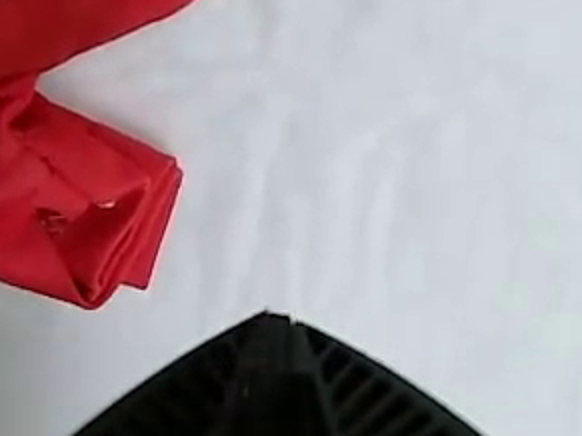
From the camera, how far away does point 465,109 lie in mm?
177

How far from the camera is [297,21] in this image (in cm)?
17.2

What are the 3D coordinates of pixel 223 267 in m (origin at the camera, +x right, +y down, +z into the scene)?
(-0.015, 0.010, 0.194)

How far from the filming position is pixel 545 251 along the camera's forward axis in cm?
18.9

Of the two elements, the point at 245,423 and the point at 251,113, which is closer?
the point at 245,423

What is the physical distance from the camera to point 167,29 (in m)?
0.174

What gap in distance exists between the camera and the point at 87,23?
15.0 cm

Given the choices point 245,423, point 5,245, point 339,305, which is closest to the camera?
point 245,423

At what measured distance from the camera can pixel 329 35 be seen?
173 millimetres

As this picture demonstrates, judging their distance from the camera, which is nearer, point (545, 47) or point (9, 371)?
point (545, 47)

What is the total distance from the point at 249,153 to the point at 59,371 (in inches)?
2.71

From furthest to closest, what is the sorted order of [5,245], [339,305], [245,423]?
[339,305] → [5,245] → [245,423]

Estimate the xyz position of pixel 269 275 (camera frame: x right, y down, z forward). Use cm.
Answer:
(-0.5, 1.2, 19.4)

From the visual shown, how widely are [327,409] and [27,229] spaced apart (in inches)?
3.11

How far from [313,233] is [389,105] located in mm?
32

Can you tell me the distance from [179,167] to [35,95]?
0.031 m

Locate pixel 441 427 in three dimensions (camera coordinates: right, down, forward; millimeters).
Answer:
(18, 25, 108)

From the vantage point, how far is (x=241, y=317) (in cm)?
19.9

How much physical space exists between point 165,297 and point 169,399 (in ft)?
0.282

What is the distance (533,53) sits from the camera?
172mm

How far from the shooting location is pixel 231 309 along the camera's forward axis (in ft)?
0.651

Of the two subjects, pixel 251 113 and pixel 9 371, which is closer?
pixel 251 113

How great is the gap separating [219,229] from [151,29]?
0.142 ft
